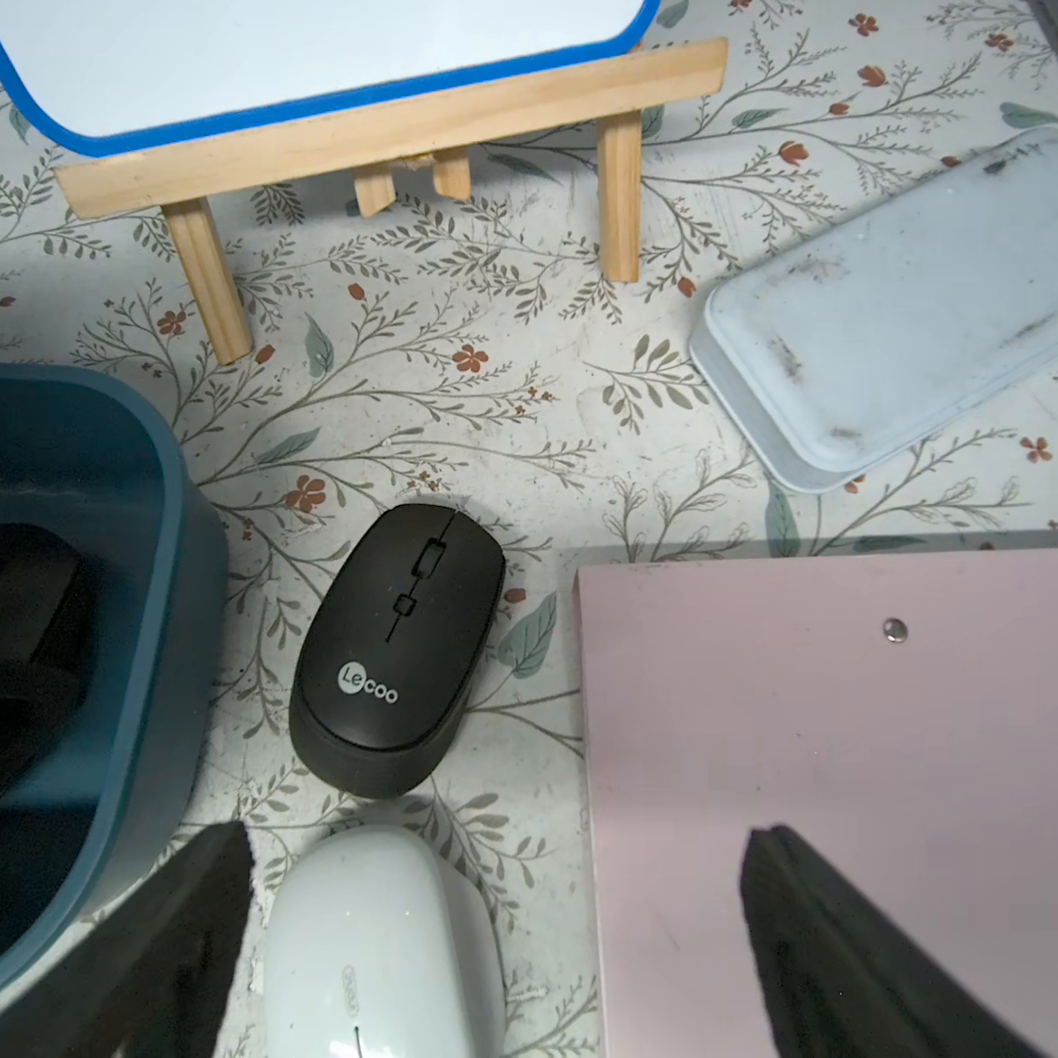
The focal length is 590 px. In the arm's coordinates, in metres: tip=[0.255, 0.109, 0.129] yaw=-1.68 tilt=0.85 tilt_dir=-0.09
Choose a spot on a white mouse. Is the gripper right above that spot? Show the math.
White mouse: at (380, 938)
Spot straight below the gripper: (512, 815)
Offset right in the picture ~ -0.037 m
Offset up in the picture ~ -0.029 m
Picture right, in the arm's axes = (cos(yaw), sin(yaw)) = (cos(-1.68), sin(-1.68)) = (-0.109, -0.994)
Picture up, in the arm's axes = (-sin(yaw), cos(yaw)) = (0.994, -0.109)
Move = offset right * picture right + offset up * picture up = -0.037 * (-0.109, -0.994) + (-0.029) * (0.994, -0.109) = (-0.025, 0.040) m
Goal = tip + move = (0.255, 0.109) + (-0.025, 0.040) = (0.230, 0.149) m
Distance to move = sqrt((-0.025)**2 + 0.040**2) = 0.047 m
Lined up (within 0.02 m)? 0.047 >= 0.02, so no
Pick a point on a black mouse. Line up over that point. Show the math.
Black mouse: at (398, 633)
Spot straight below the gripper: (512, 815)
Offset right in the picture ~ -0.039 m
Offset up in the picture ~ 0.053 m
Picture right, in the arm's axes = (cos(yaw), sin(yaw)) = (cos(-1.68), sin(-1.68)) = (-0.109, -0.994)
Picture up, in the arm's axes = (-sin(yaw), cos(yaw)) = (0.994, -0.109)
Move = offset right * picture right + offset up * picture up = -0.039 * (-0.109, -0.994) + 0.053 * (0.994, -0.109) = (0.057, 0.033) m
Goal = tip + move = (0.255, 0.109) + (0.057, 0.033) = (0.312, 0.142) m
Distance to move = sqrt(0.057**2 + 0.033**2) = 0.066 m
Lined up before the move (within 0.02 m)? 0.066 >= 0.02, so no
